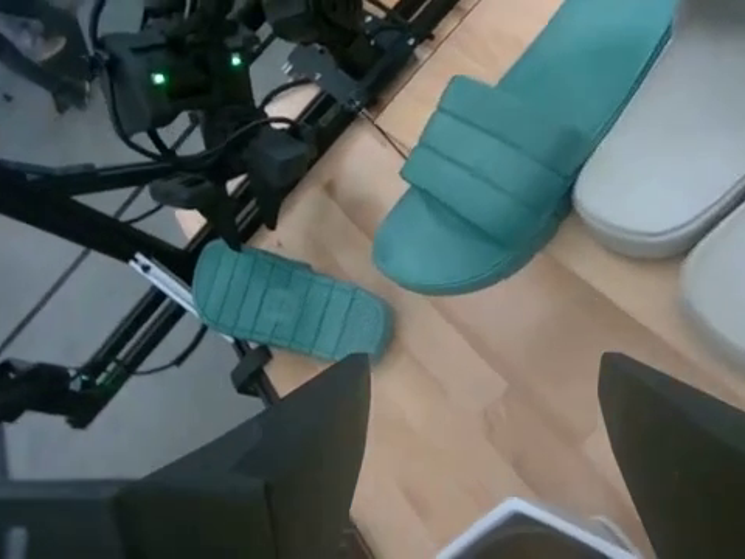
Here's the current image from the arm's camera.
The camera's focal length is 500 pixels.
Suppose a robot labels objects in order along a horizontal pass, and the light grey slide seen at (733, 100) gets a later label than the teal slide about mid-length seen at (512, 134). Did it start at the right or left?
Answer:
left
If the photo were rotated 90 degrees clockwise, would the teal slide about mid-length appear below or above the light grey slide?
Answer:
above
